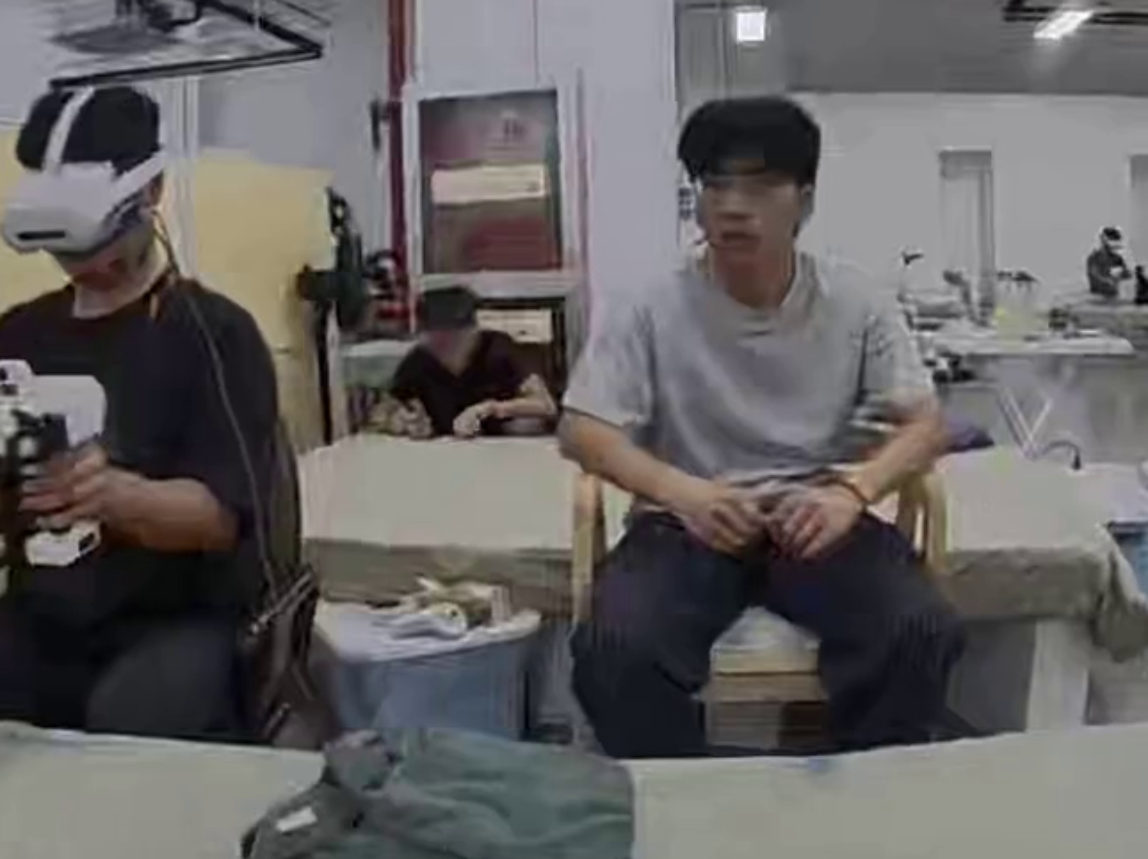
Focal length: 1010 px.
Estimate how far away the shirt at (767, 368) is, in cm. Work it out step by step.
True span ≈ 54.1 cm
Endpoints: (575, 372), (922, 366)
Apparent span = √((922 − 575)² + (372 − 366)²) = 347 px
Distance = focal length × true span / apparent span = 1010 × 54.1 / 347 = 157.5 cm
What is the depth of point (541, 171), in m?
3.852
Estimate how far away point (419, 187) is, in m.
3.894
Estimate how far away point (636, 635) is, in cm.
131.1
